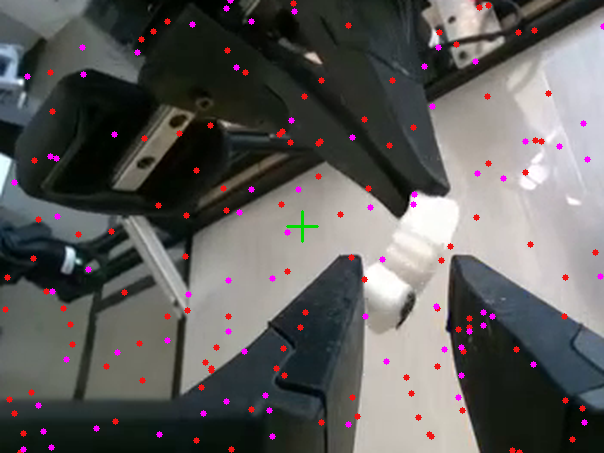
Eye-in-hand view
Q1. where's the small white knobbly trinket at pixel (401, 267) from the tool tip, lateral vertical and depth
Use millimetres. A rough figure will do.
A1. Left by 3mm / up by 2mm / forward by 5mm.

